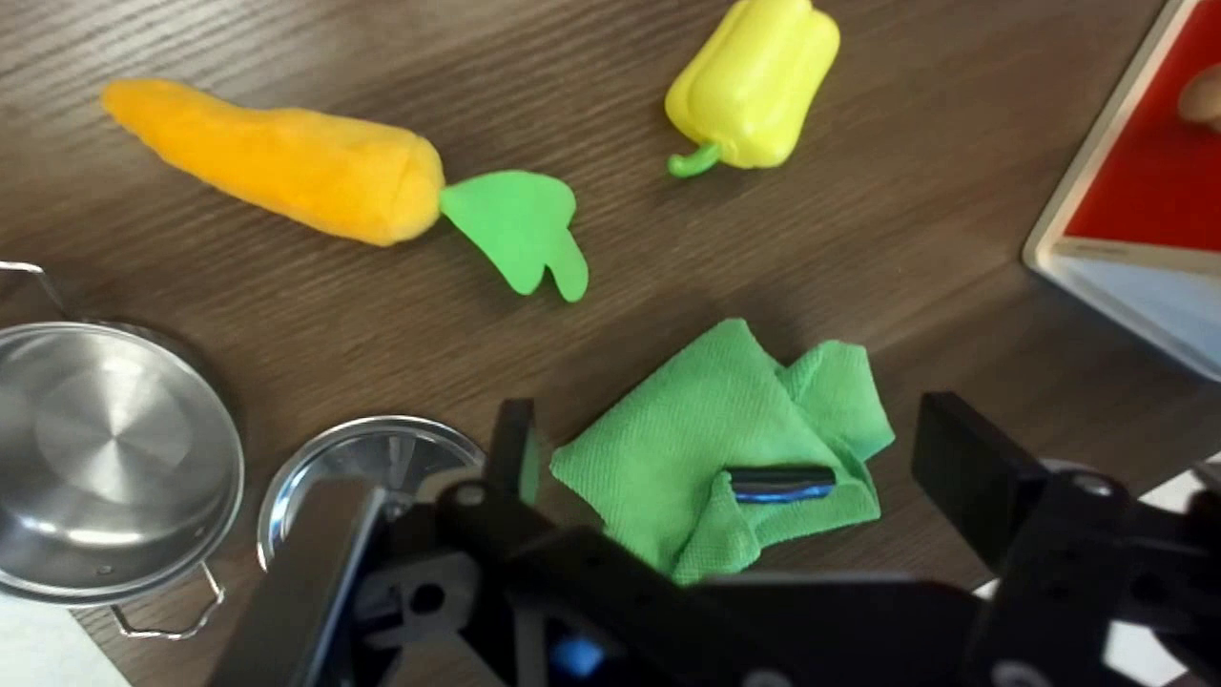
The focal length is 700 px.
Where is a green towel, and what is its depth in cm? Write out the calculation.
Location: (727, 408)
Edge pixels: (588, 501), (874, 390)
Size in pixels = √((874 − 588)² + (501 − 390)²) = 307 px
Physical size ≈ 12.6 cm
Depth = focal length × physical size / size in pixels = 700 × 12.6 / 307 = 28.7 cm
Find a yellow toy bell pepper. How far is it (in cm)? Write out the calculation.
Location: (739, 96)
Edge pixels: (689, 64), (805, 116)
Size in pixels = √((805 − 689)² + (116 − 64)²) = 127 px
Physical size ≈ 4.6 cm
Depth = focal length × physical size / size in pixels = 700 × 4.6 / 127 = 25.4 cm
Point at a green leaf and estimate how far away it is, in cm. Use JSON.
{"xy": [510, 208], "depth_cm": 24.5}
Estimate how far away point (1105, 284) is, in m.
0.31
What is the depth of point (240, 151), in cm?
21.5
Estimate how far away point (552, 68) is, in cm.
26.2
